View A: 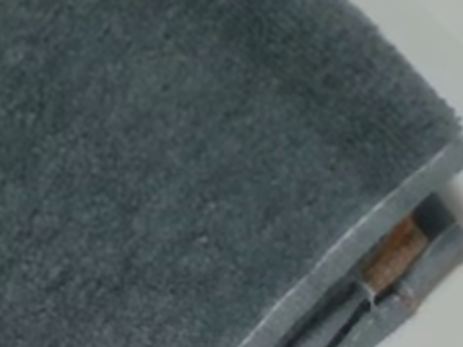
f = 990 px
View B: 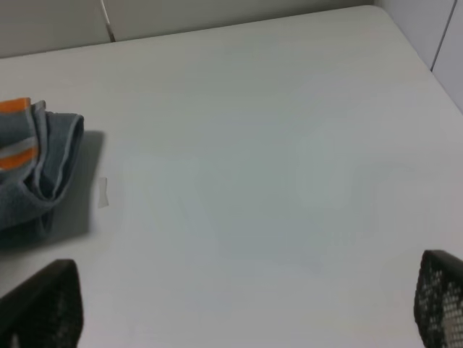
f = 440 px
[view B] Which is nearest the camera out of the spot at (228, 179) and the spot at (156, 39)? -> The spot at (228, 179).
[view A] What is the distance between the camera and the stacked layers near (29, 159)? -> 201 millimeters.
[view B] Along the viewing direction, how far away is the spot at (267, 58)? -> 623 millimeters.
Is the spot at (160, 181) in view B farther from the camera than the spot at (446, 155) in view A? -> Yes.
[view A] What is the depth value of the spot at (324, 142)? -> 209 millimeters.
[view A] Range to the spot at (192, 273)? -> 204 millimeters.
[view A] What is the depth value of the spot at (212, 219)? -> 206 millimeters.
